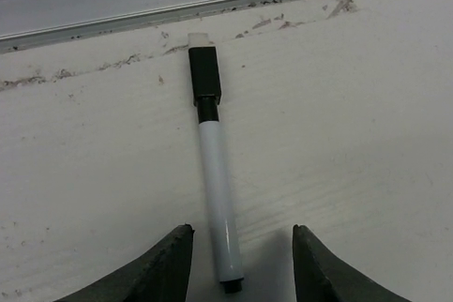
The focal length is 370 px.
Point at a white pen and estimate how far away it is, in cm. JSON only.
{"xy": [216, 188], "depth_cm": 15.4}
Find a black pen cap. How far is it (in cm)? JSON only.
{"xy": [203, 74], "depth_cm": 15.6}
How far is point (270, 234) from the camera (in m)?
0.157
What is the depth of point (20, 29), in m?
0.162
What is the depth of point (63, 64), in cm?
15.7
